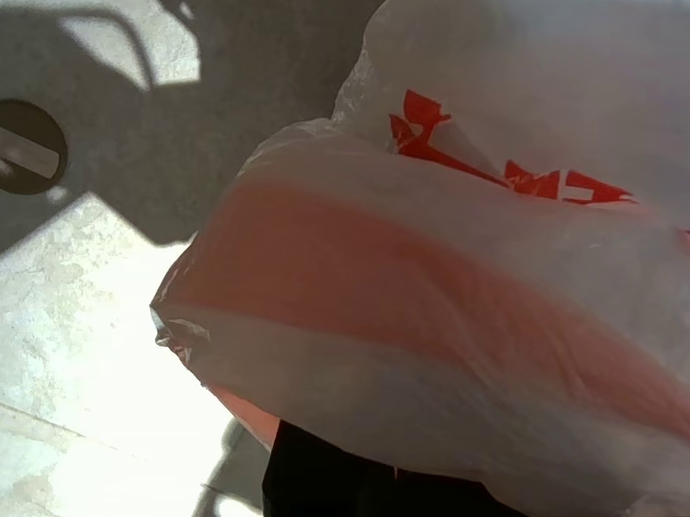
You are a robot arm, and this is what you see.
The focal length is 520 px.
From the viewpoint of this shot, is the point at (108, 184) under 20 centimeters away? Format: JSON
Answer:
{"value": false}
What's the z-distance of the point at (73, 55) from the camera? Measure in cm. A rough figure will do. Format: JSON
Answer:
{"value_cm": 34}
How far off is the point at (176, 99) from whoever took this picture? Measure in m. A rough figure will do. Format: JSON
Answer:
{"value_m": 0.35}
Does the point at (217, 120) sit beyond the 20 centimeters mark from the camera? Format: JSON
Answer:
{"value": true}
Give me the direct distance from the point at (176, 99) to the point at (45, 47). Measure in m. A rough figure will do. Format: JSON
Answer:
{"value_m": 0.09}
